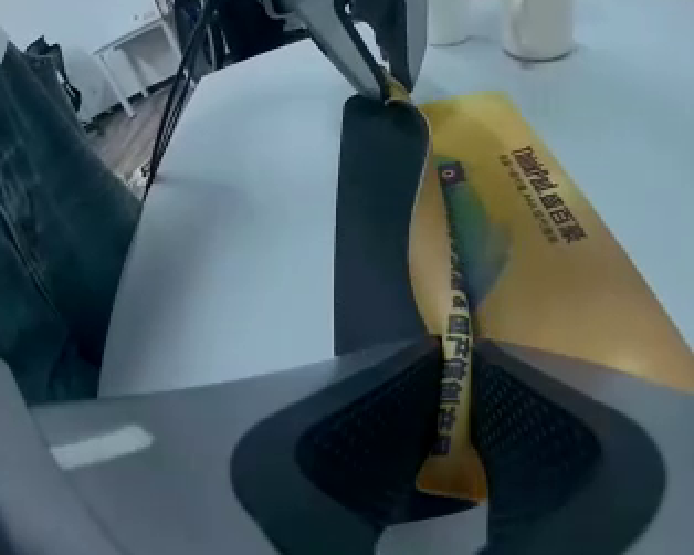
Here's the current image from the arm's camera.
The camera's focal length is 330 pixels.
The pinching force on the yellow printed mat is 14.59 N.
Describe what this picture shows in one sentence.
Gripper jaws in the foreground hold one end of a flexible printed mat on a white table, while another gripper at the top pinches its far edge, folding it to show a dark underside.
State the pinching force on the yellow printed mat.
The pinching force on the yellow printed mat is 14.59 N.
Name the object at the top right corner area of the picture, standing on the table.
A white cup or mug
I want to know how far the mat at 533,233 is from the camera.
16.3 cm
